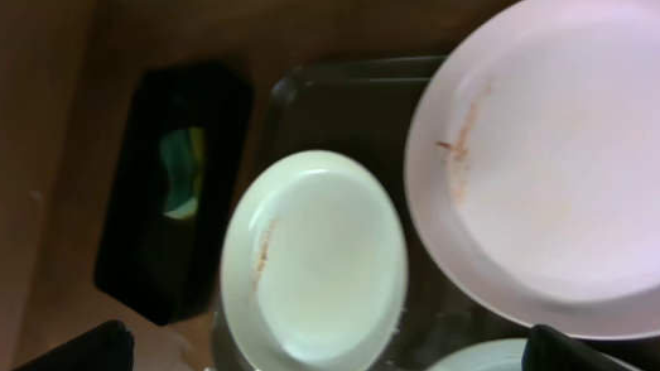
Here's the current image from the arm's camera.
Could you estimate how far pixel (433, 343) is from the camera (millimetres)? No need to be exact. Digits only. 271
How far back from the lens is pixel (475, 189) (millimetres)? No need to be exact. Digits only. 270
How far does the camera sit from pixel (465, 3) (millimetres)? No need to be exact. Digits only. 308
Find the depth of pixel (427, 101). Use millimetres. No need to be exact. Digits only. 274
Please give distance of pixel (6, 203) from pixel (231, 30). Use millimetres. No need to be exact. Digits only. 527
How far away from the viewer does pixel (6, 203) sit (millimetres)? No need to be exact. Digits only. 689
